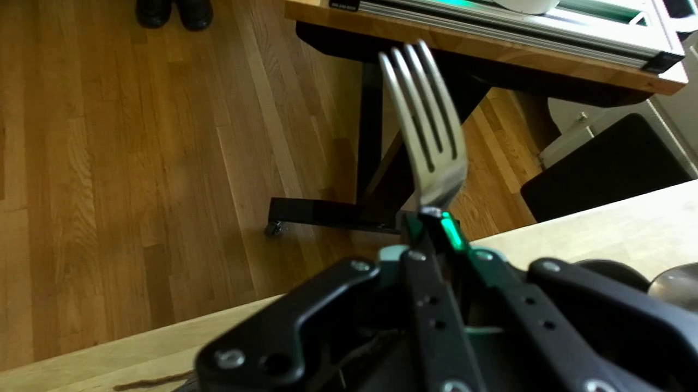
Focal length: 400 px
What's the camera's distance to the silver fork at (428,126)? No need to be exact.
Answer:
Its depth is about 14 centimeters.
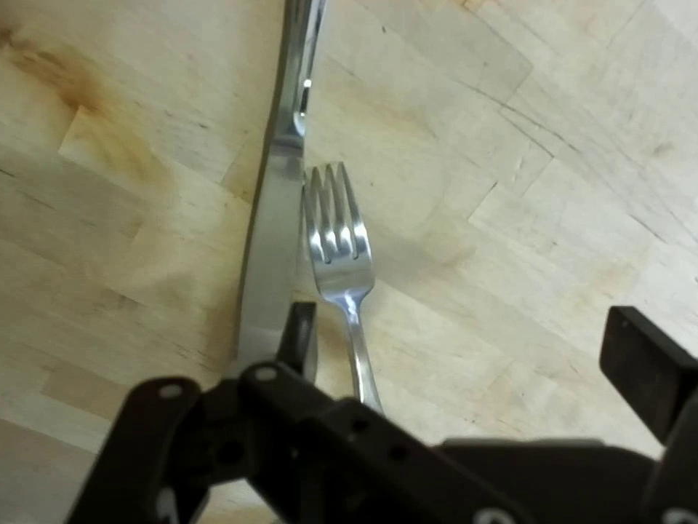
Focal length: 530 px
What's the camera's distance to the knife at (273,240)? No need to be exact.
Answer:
Its depth is about 24 centimeters.
